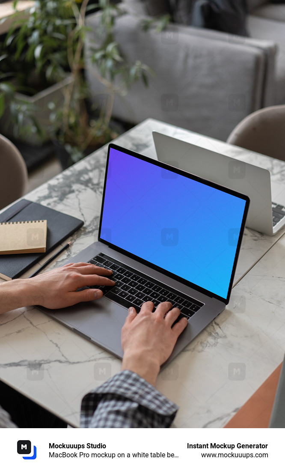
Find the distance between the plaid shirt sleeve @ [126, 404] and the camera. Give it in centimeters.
Roughly 129 cm
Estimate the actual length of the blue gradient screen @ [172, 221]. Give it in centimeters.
Roughly 34 cm
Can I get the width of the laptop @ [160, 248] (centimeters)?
Roughly 33 cm
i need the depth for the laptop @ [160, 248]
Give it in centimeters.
Roughly 155 cm
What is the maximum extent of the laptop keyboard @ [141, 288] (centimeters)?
Roughly 27 cm
